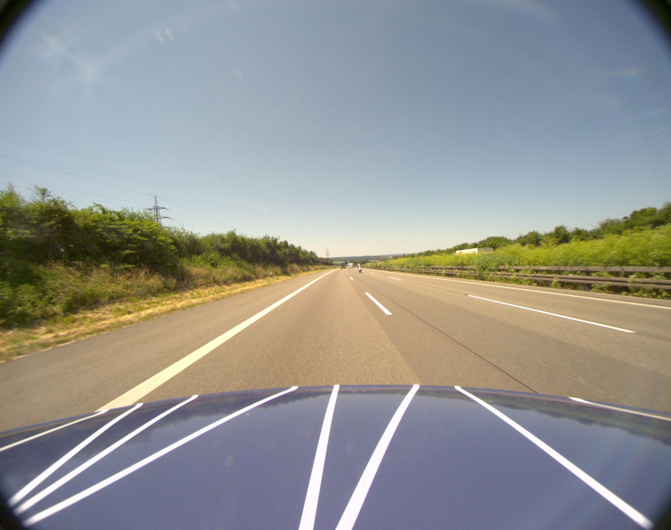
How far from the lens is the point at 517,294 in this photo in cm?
1141

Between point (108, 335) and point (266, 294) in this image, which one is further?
point (266, 294)

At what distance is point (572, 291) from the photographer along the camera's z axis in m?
11.4

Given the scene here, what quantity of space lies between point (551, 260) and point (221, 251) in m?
28.1

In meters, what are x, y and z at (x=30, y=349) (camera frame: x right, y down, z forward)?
(-6.80, 1.81, 5.23)

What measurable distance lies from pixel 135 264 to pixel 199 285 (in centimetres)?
375

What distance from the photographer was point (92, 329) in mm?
6884

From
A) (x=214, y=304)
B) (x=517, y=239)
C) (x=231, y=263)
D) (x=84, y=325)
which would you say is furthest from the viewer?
(x=517, y=239)

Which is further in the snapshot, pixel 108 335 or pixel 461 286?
pixel 461 286

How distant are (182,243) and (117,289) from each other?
11.0 metres

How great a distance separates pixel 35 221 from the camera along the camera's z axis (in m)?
9.56

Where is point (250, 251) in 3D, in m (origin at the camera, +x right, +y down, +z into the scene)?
(-12.65, -2.42, 34.47)

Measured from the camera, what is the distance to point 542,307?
8278mm

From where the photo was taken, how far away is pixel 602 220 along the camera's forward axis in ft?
111

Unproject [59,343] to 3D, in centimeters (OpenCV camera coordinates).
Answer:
(-667, 182, 566)

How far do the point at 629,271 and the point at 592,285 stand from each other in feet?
4.29

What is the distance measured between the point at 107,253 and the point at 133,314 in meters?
5.72

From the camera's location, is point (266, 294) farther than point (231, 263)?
No

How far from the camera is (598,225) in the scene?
34.3m

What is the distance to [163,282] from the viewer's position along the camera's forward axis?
1289 cm

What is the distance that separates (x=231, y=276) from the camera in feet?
68.4

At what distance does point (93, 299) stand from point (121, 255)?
11.5 ft

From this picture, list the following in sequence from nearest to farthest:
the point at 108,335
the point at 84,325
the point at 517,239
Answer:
1. the point at 108,335
2. the point at 84,325
3. the point at 517,239
